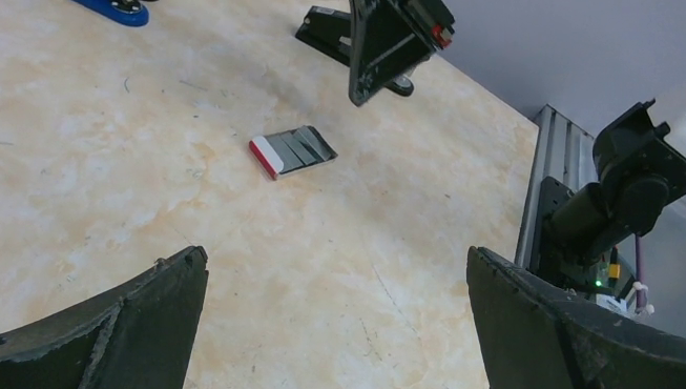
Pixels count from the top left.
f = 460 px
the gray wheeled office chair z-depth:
Gray wheeled office chair not found.
deeper of the small red-edged box and pixel column 26, row 103:
The small red-edged box.
